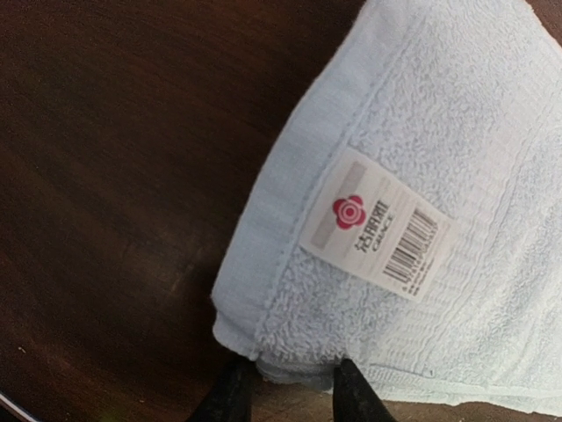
right of the claw: the white label @ x=378, y=227? (Y/N) -> Y
Looking through the gripper camera, what's the vertical distance between the gripper's aim line and the white label @ x=378, y=227, in millimetres? -> up: 51 mm
